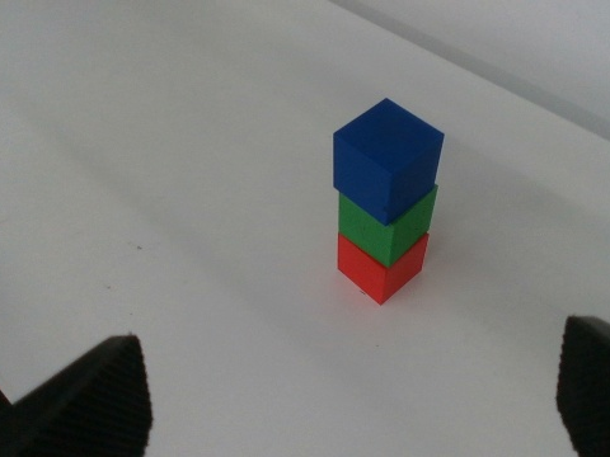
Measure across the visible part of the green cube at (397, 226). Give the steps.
True size ≈ 6.5 cm
Opposite edges: (339, 231), (429, 224)
Size in the image = √((429 − 339)² + (231 − 224)²) = 90 px
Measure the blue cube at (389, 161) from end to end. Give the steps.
True size ≈ 7.2 cm
Opposite edges: (344, 127), (429, 191)
Size in the image = √((429 − 344)² + (191 − 127)²) = 106 px
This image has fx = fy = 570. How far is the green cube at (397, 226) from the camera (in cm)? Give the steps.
Distance = focal length × true size / size in the image = 570 × 6.5 / 90 = 41.2 cm
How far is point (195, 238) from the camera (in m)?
0.483
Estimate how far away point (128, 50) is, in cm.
62.9
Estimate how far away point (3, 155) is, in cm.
53.6
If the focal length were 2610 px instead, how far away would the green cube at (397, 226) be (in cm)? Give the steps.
Distance = focal length × true size / size in the image = 2610 × 6.5 / 90 = 188.5 cm
